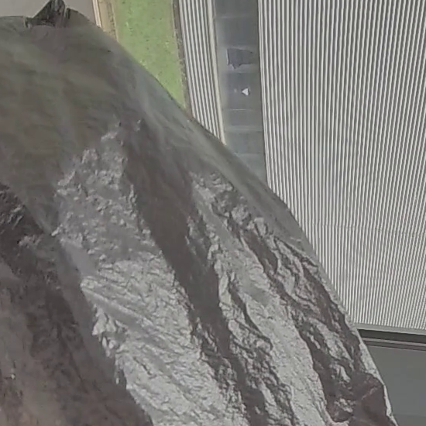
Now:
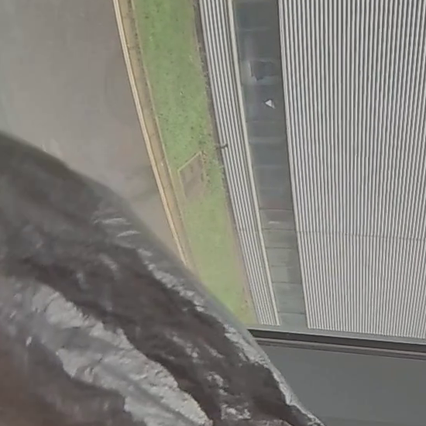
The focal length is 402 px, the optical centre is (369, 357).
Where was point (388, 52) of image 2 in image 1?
[367, 42]
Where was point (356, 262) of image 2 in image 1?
[332, 251]
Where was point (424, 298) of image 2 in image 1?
[400, 288]
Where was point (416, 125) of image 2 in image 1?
[394, 116]
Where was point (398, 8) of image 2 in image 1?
out of view
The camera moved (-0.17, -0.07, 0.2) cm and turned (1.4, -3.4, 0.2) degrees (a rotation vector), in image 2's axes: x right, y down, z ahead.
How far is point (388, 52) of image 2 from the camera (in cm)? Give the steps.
Match in image 1: (367, 42)
Lens distortion: too large to triangulate
Depth ≈ 38.5 cm
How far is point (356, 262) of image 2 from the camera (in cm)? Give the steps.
Match in image 1: (332, 251)
Lens distortion: small
With the camera's turn undone = (332, 251) rotated by (-1.4, 3.4, -0.2) degrees = (356, 262)
Shift in x = 356 - 356 = 0 px, too small to triangulate
Depth ≈ 61.7 cm
